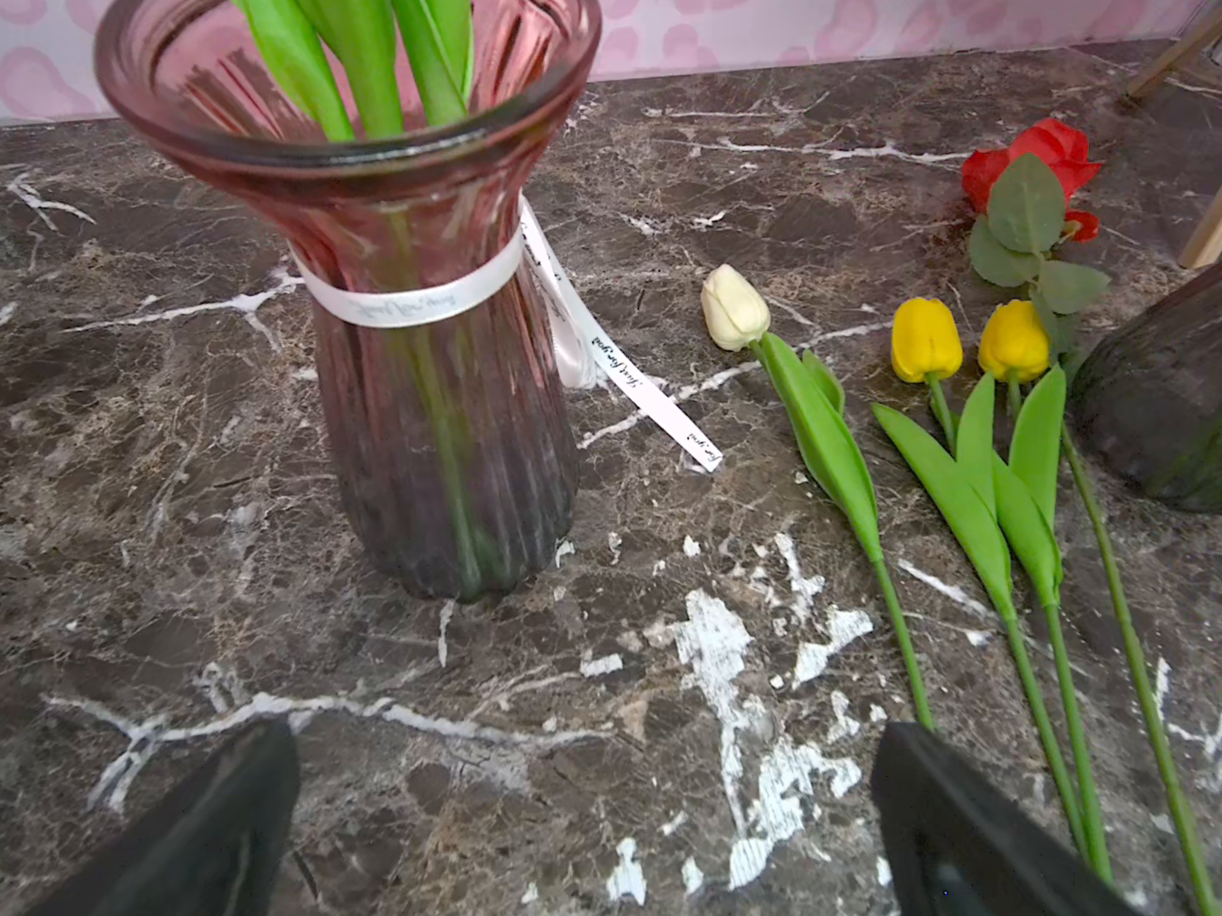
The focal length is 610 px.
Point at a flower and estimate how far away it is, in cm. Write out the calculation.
Position in the image: (926, 337)
Opposite edges: (927, 298), (927, 379)
Apparent size = 379 - 298 = 81 px
True size ≈ 4.3 cm
Distance from the camera = focal length * true size / apparent size = 610 * 4.3 / 81 = 32.4 cm
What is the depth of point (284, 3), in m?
0.139
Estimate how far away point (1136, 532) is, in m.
0.311
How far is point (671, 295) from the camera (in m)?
0.387
